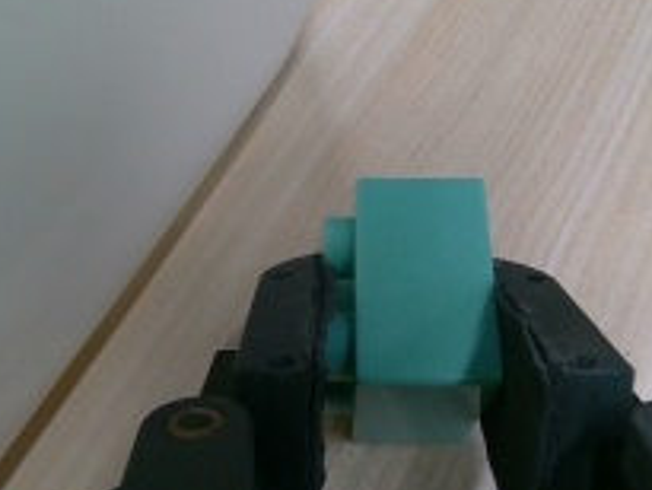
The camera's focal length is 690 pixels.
Now determine: the point at [411, 437] or the point at [4, 189], which is farther from the camera? Reply in plain English.
It would be the point at [411, 437].
Kindly provide the distance between the point at [4, 189] and the teal plastic studded building brick at [418, 284]. Reply in plain English.
It comes to 0.051 m.
Which would the camera see as farther away: the point at [256, 157] or the point at [520, 322]? Reply in plain English.
the point at [256, 157]
What distance is the teal plastic studded building brick at [418, 284] from the camera at? Reply in plain English.
It's 0.092 m away.
From the camera, how far is the point at [109, 399]? Reply in plain English.
Roughly 0.117 m from the viewpoint.
Could you figure out which of the point at [125, 30] and the point at [580, 23] is farther away? Reply in plain English.
The point at [580, 23] is the farther one.
Measure how far the point at [580, 23] and the point at [411, 437] are from each other. Reply in plain English.
~0.110 m
